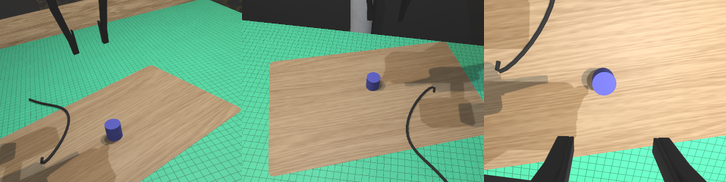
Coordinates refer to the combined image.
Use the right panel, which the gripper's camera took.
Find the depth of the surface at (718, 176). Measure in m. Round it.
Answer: 0.38 m.
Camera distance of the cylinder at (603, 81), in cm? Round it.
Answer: 28 cm.
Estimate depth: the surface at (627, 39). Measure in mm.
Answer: 303 mm.
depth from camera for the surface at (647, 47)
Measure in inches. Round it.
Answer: 12 in.
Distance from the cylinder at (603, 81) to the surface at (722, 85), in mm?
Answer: 190 mm.
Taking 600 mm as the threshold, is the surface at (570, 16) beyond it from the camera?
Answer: No.
